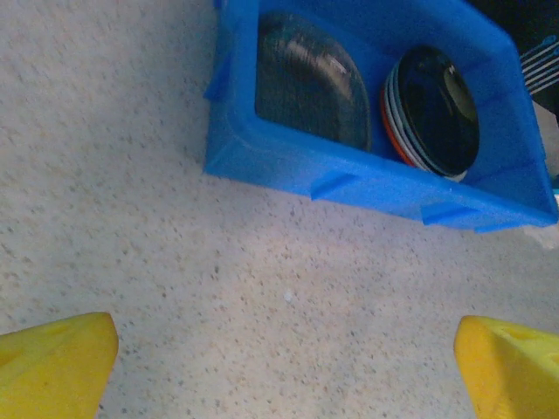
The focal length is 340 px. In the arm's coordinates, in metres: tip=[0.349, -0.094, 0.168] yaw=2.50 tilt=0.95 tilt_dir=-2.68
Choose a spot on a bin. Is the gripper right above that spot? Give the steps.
Bin: at (348, 184)
Where the gripper would land: (155, 330)
Error right in the image ≈ 0.108 m
Error up in the image ≈ 0.102 m
Image right, in the arm's axes = (cos(yaw), sin(yaw)) = (cos(2.50), sin(2.50)) = (-0.801, 0.598)
Image up, in the arm's axes = (-sin(yaw), cos(yaw)) = (-0.598, -0.801)
Move = error right * image right + error up * image up = 0.108 * (-0.801, 0.598) + 0.102 * (-0.598, -0.801) = (-0.148, -0.017) m
Target = tip + move = (0.349, -0.094) + (-0.148, -0.017) = (0.201, -0.111) m
Distance to move = sqrt((-0.148)^2 + (-0.017)^2) = 0.149 m
Lined up (within 0.02 m)? 0.149 >= 0.02, so no
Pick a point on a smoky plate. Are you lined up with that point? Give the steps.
Smoky plate: at (306, 78)
Where the gripper would land: (155, 330)
Error right in the image ≈ 0.102 m
Error up in the image ≈ 0.223 m
Image right, in the arm's axes = (cos(yaw), sin(yaw)) = (cos(2.50), sin(2.50)) = (-0.801, 0.598)
Image up, in the arm's axes = (-sin(yaw), cos(yaw)) = (-0.598, -0.801)
Move = error right * image right + error up * image up = 0.102 * (-0.801, 0.598) + 0.223 * (-0.598, -0.801) = (-0.215, -0.118) m
Target = tip + move = (0.349, -0.094) + (-0.215, -0.118) = (0.134, -0.212) m
Distance to move = sqrt((-0.215)^2 + (-0.118)^2) = 0.245 m
Lined up (within 0.02 m)? 0.245 >= 0.02, so no
